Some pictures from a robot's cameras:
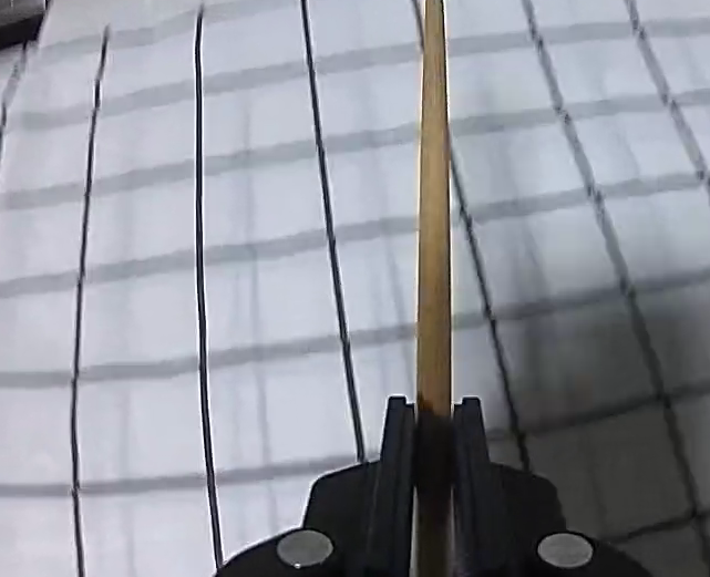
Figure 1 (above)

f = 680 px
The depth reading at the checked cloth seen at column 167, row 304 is 226 millimeters.
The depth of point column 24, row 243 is 241 millimeters.
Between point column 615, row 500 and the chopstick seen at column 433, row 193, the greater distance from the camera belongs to point column 615, row 500.
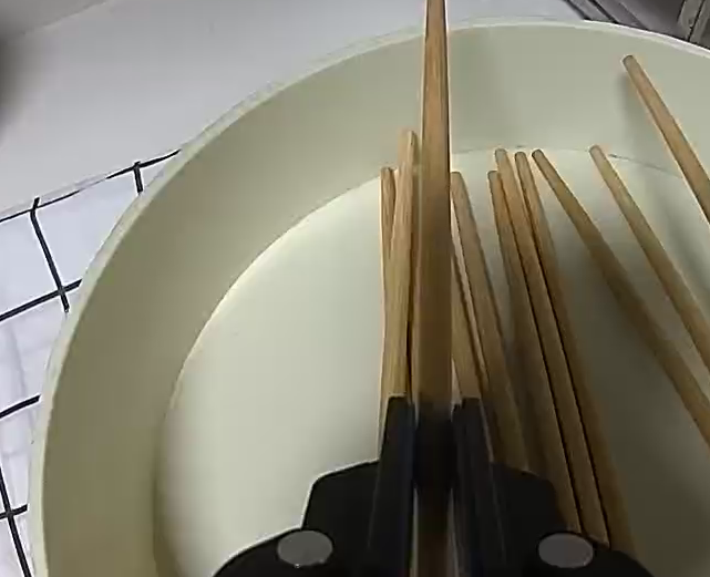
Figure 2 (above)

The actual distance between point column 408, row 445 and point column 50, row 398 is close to 94 millimeters.
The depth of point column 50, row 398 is 152 millimeters.
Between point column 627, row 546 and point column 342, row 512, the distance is 125 millimeters.
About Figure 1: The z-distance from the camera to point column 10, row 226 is 245 millimeters.
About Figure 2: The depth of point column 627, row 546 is 177 millimeters.
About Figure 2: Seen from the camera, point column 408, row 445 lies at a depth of 106 millimeters.
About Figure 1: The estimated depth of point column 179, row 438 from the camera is 205 millimeters.
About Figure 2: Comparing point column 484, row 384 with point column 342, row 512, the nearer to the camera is point column 342, row 512.
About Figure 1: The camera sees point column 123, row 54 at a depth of 274 millimeters.
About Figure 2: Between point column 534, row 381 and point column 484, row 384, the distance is 16 millimeters.
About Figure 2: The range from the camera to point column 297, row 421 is 206 millimeters.
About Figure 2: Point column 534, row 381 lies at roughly 204 millimeters from the camera.
